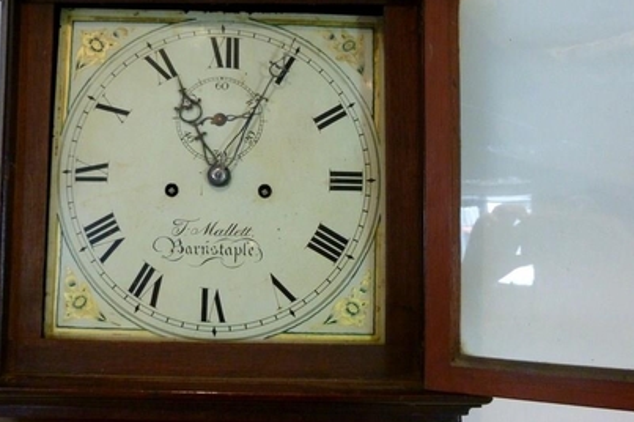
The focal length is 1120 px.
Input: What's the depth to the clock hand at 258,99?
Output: 105.2 cm
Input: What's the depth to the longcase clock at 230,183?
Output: 104.2 cm
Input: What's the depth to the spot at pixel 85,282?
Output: 103.6 cm
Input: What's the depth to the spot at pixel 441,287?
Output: 98.9 cm
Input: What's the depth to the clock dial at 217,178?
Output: 103.5 cm
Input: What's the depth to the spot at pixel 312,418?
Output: 98.7 cm
